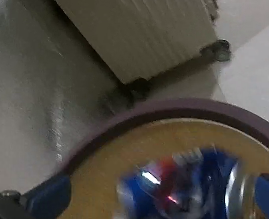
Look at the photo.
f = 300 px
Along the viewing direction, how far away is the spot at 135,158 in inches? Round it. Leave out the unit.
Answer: 11
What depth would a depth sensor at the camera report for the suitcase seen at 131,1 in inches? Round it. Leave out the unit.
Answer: 30
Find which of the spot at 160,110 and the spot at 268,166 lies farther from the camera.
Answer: spot at 160,110
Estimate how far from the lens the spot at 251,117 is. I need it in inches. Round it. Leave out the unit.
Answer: 8
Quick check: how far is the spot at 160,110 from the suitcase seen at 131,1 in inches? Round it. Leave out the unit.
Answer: 23
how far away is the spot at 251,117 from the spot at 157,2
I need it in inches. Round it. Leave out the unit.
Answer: 25
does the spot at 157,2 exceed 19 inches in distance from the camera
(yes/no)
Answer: Yes
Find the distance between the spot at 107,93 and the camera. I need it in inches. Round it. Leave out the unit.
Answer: 34
